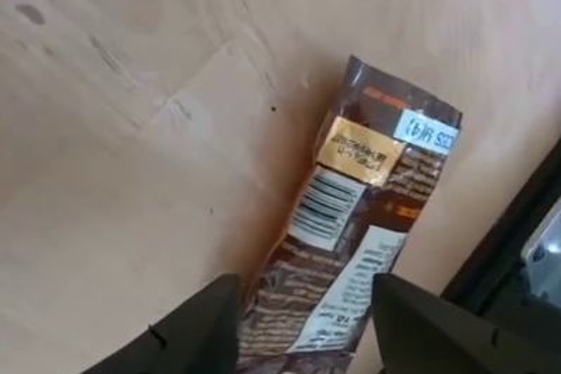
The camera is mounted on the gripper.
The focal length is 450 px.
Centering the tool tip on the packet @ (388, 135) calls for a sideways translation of 29mm to the right.
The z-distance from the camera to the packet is 140mm.
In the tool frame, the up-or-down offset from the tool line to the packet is 29mm up.
